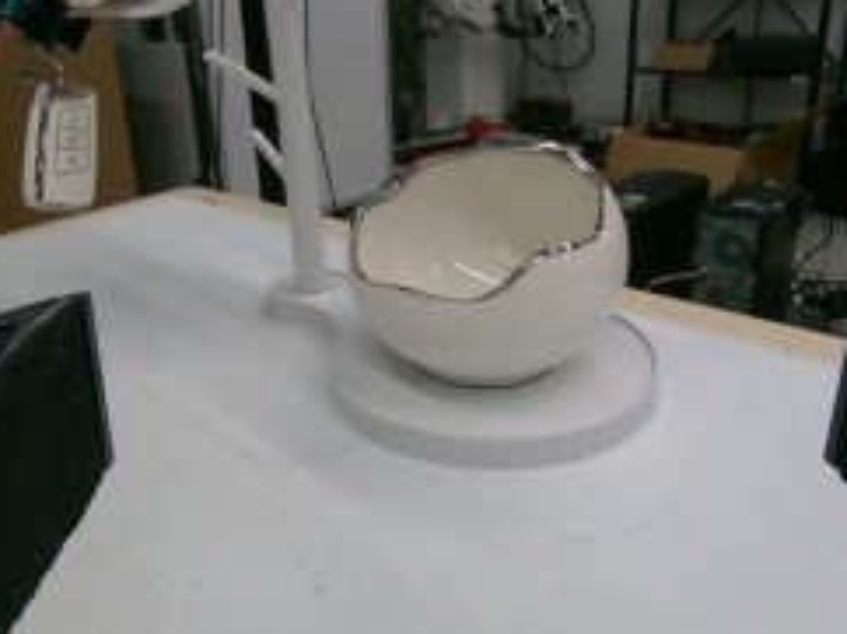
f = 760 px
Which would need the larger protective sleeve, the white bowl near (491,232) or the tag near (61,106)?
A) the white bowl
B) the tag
A
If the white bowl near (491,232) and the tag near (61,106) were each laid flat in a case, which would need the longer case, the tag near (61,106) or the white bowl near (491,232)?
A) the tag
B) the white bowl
B
